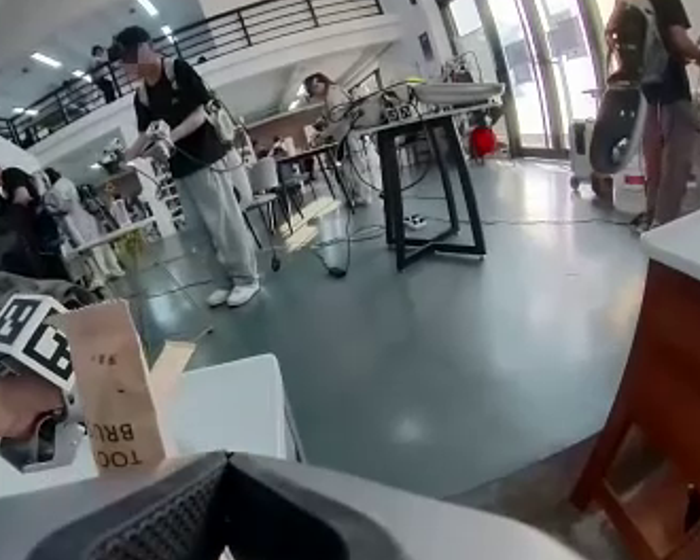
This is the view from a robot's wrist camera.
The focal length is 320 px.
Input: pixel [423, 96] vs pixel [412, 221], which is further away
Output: pixel [412, 221]
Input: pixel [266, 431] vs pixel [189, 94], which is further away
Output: pixel [189, 94]
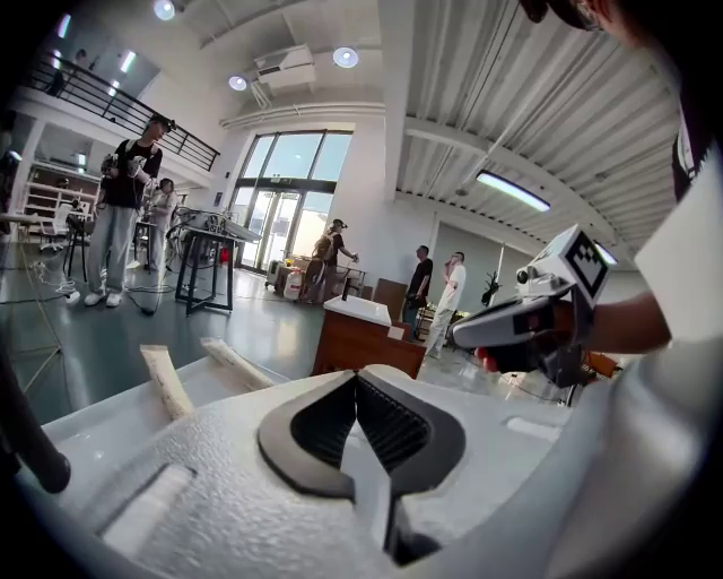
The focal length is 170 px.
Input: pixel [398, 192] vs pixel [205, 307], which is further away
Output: pixel [398, 192]
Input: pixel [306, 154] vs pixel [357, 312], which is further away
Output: pixel [306, 154]
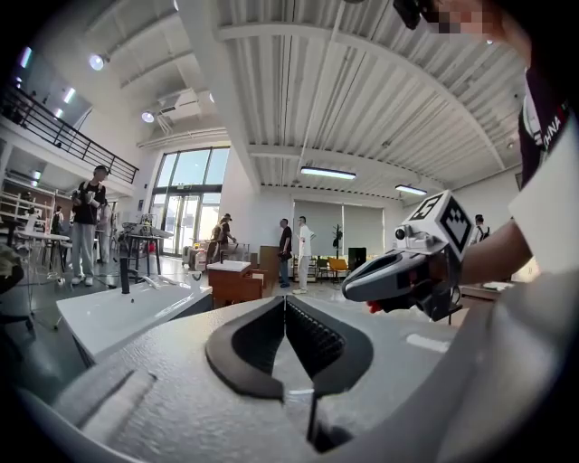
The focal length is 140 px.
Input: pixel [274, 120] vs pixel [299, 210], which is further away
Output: pixel [299, 210]
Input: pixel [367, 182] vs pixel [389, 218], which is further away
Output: pixel [389, 218]
